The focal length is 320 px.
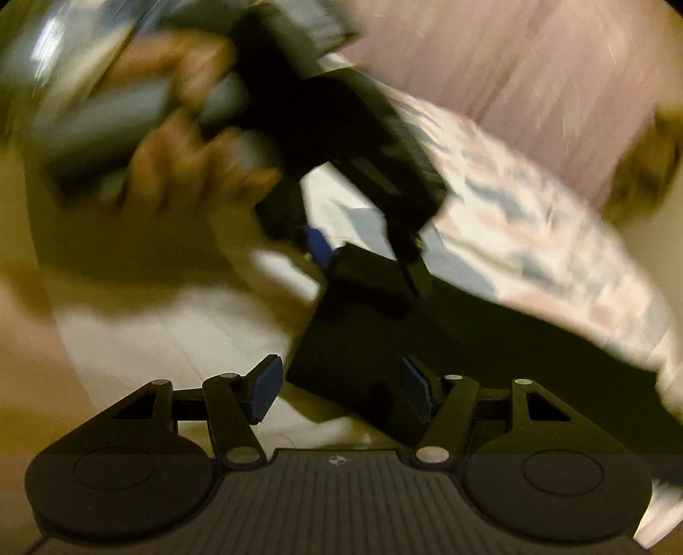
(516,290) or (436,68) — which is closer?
(516,290)

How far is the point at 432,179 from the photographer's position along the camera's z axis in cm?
13.2

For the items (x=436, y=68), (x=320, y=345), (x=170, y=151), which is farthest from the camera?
(x=436, y=68)

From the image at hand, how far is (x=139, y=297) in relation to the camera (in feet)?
0.52

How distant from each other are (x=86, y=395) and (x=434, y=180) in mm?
198

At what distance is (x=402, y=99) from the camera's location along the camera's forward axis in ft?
3.05

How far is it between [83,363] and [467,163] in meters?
0.85

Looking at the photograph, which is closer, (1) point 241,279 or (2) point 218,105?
(2) point 218,105

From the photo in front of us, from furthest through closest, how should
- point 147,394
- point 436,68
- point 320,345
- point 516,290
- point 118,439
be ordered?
point 436,68 > point 516,290 > point 320,345 > point 147,394 > point 118,439

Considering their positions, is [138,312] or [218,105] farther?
[138,312]

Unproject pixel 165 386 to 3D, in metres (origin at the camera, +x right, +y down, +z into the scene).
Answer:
(-0.053, 0.029, 0.083)

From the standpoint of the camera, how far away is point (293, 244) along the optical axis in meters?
0.22

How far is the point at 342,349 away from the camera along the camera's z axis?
7.19 inches

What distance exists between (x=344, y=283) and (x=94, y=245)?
17.2 centimetres

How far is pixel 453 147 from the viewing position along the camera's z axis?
778 millimetres

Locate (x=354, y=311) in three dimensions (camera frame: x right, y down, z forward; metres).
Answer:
(0.008, 0.013, 0.204)

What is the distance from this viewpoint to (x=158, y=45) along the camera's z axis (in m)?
0.10

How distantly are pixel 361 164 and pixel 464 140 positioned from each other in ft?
3.18

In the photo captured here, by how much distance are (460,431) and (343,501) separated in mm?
33

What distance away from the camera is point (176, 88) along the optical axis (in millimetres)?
103

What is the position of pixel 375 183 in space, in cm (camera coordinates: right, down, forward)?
(1.8, -5.5, 15.6)

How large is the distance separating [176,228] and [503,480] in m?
0.22

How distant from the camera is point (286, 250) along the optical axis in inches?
8.75
